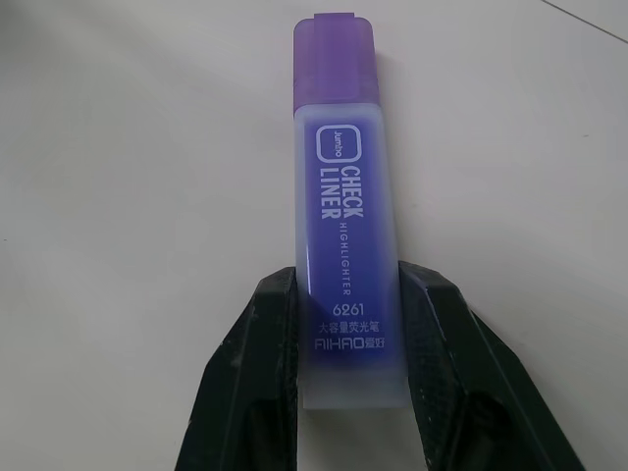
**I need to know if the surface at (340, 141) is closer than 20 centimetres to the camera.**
yes

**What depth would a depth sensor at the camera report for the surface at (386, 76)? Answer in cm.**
Roughly 13.0 centimetres.

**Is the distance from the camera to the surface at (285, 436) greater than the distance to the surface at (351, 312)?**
no

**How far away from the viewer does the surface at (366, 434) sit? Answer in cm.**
I'd say 9.4 centimetres.

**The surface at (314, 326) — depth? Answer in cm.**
About 8.6 centimetres.

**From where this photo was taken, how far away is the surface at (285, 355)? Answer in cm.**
I'd say 6.7 centimetres.

